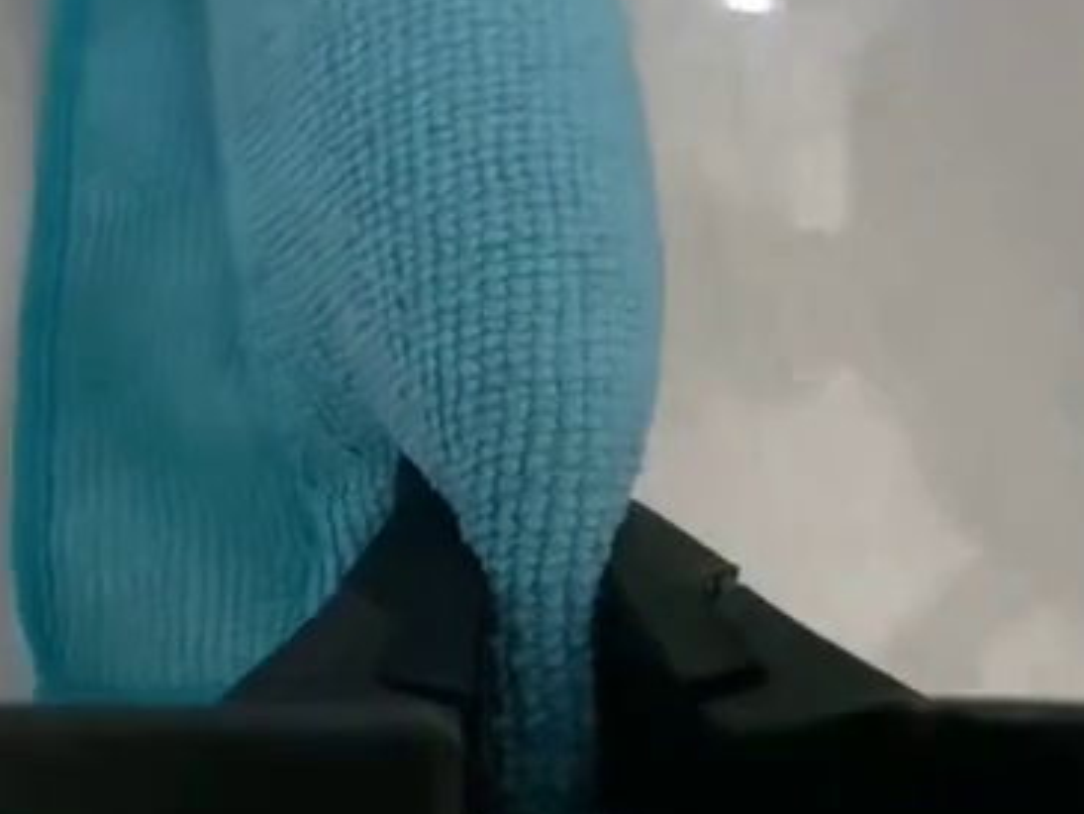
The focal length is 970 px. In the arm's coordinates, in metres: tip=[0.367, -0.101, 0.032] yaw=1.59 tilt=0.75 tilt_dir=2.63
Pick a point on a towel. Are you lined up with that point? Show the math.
Towel: at (343, 286)
Going straight down, the gripper lands at: (378, 548)
Offset right in the picture ≈ -0.024 m
Offset up in the picture ≈ 0.022 m
Picture right, in the arm's axes = (cos(yaw), sin(yaw)) = (cos(1.59), sin(1.59)) = (-0.019, 1.000)
Picture up, in the arm's axes = (-sin(yaw), cos(yaw)) = (-1.000, -0.019)
Move = offset right · picture right + offset up · picture up = -0.024 · (-0.019, 1.000) + 0.022 · (-1.000, -0.019) = (-0.022, -0.024) m
Goal = tip + move = (0.367, -0.101) + (-0.022, -0.024) = (0.345, -0.125) m
Length of the move = √((-0.022)² + (-0.024)²) = 0.033 m
Lined up (within 0.02 m)? 0.033 ≥ 0.02, so no
